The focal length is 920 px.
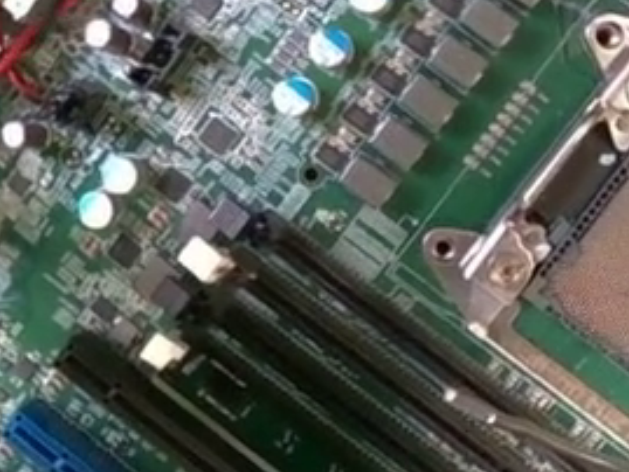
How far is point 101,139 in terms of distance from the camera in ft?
0.678

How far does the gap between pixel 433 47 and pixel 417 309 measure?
57 mm

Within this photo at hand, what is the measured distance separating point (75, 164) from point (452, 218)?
8.5cm

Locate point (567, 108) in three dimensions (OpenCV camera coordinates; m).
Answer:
(0.054, -0.027, 0.195)

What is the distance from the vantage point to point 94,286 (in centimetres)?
21.1

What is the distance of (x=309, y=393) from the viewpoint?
0.668ft

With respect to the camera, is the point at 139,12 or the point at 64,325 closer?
the point at 139,12

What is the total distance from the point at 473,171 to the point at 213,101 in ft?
0.193

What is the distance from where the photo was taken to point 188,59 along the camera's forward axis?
7.95 inches

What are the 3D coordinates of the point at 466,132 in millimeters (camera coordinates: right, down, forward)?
(33, -22, 197)

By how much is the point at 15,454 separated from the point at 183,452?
0.046 meters

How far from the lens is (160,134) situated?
0.205 m

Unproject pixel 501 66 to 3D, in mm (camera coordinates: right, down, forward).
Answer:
(40, -36, 195)

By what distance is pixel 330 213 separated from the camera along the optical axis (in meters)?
0.203

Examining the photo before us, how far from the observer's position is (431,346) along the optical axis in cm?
19.8

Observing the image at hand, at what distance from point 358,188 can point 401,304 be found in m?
0.028

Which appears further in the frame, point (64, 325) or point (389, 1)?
point (64, 325)

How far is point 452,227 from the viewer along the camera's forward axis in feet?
0.657

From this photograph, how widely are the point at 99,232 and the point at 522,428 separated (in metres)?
0.103

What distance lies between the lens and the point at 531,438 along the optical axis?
0.655ft
